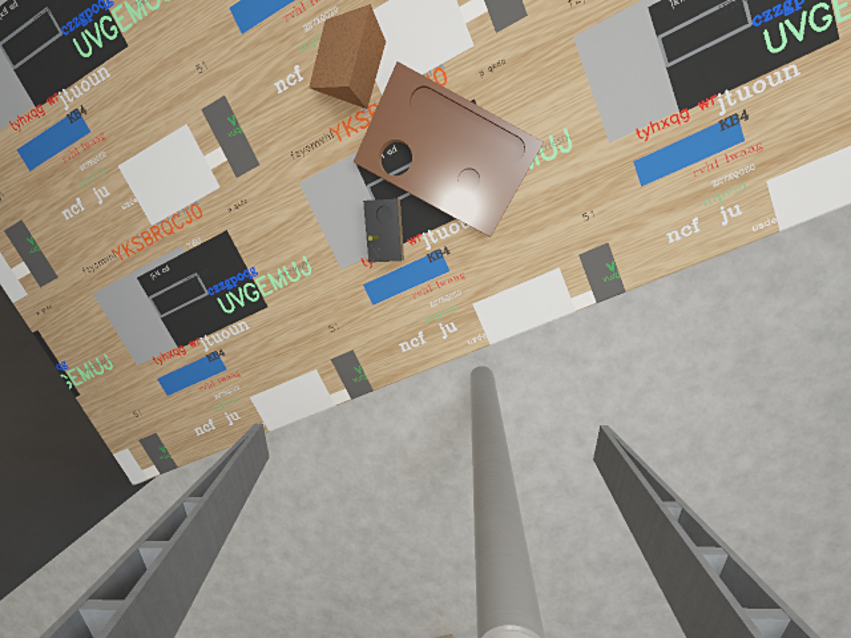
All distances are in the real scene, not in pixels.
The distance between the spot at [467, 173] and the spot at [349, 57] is 14 centimeters.
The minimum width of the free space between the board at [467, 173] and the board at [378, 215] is 1 centimeter.
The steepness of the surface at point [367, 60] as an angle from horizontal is 90 deg.
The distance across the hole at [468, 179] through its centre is 2 centimeters.
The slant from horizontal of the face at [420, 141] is 0 deg.
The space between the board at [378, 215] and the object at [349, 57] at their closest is 9 centimeters.
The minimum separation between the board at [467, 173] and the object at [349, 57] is 1 centimeter.
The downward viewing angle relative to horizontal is 75 deg.
